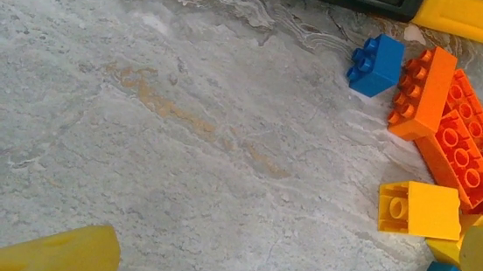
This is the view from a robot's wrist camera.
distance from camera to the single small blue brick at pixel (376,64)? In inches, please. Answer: Roughly 8.8 in.
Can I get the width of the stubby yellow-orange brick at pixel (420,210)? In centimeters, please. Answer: Roughly 3.1 cm.
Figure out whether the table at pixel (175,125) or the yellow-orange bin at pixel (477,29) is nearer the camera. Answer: The table.
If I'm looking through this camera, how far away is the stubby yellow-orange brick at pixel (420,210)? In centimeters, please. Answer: Roughly 20.6 cm.
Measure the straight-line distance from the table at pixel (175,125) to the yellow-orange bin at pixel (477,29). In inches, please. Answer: Roughly 9.1 in.
